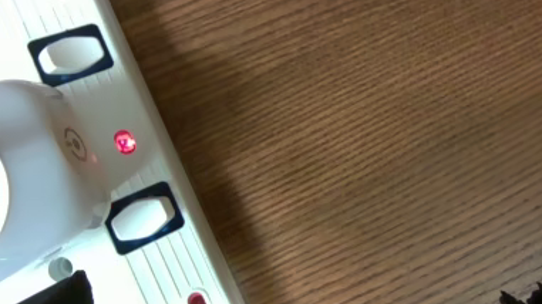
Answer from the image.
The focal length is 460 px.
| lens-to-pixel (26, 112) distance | 11.4 centimetres. |
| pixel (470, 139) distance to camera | 15.8 centimetres. |
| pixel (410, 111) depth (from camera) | 16.0 centimetres. |
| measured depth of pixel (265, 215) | 16.3 centimetres. |
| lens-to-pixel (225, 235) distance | 16.4 centimetres. |
